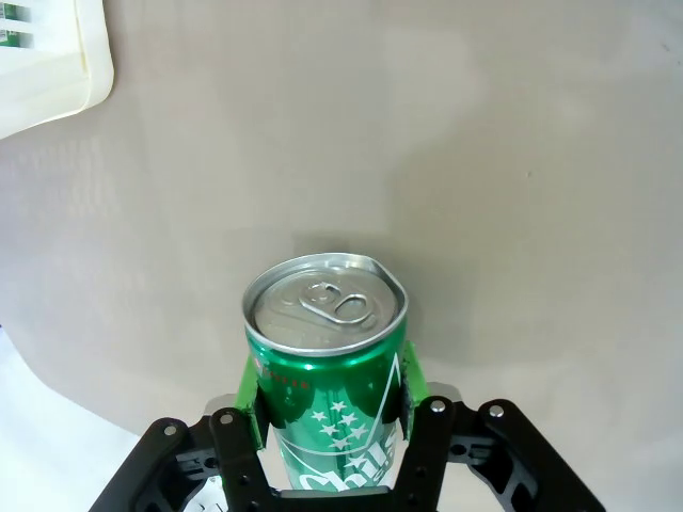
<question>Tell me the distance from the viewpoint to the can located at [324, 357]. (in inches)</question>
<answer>Roughly 4.1in.</answer>
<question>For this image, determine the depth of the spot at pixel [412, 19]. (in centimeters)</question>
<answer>Roughly 9.5cm.</answer>
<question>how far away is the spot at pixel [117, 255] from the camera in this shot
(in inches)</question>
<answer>Roughly 7.5in.</answer>
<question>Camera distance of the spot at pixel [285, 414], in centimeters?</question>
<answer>Roughly 11.7cm.</answer>
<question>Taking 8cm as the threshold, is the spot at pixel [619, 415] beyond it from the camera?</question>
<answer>Yes.</answer>
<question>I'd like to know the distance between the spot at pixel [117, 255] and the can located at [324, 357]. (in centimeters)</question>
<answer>Roughly 15.1cm.</answer>
